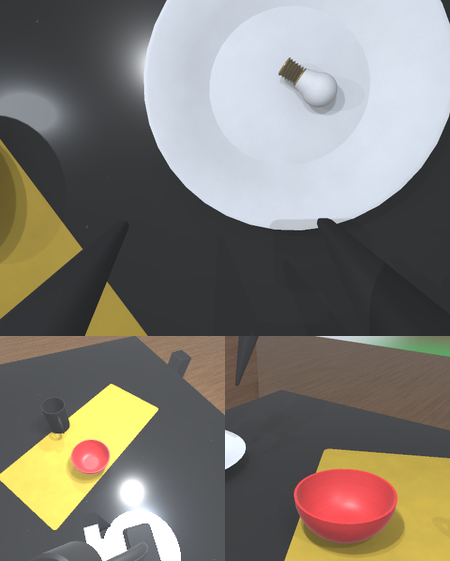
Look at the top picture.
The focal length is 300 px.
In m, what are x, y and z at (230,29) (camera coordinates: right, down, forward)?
(0.004, -0.101, 0.218)

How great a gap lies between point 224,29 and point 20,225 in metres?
0.236

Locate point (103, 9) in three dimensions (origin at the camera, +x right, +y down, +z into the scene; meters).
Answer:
(-0.095, -0.125, 0.236)

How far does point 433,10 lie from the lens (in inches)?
7.18

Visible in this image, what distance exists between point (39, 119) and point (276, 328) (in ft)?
0.841

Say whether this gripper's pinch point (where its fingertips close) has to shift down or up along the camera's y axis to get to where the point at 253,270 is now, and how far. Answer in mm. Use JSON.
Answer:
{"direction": "down", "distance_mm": 60}

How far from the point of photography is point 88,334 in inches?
10.16

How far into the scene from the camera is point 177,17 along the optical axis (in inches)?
8.20

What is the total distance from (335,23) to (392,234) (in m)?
0.155

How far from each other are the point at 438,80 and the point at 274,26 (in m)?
0.112

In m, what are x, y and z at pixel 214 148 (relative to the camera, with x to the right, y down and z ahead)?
(-0.008, -0.014, 0.222)

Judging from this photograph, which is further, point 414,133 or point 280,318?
point 280,318

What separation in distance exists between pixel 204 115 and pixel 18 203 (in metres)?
0.181

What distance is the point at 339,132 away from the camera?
21.3 centimetres

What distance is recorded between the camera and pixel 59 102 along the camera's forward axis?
24.7cm

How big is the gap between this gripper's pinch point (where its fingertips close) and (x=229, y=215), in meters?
0.103

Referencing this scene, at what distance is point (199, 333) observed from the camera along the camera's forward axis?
0.244 metres

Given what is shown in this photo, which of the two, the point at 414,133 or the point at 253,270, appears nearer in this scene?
the point at 414,133

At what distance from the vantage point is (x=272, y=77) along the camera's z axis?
0.713 ft

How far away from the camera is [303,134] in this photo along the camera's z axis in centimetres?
21.7

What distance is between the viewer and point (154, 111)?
212mm

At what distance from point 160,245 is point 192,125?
10.1 cm

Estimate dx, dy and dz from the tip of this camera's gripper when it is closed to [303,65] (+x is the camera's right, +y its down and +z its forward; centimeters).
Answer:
(5.6, -9.2, 10.7)
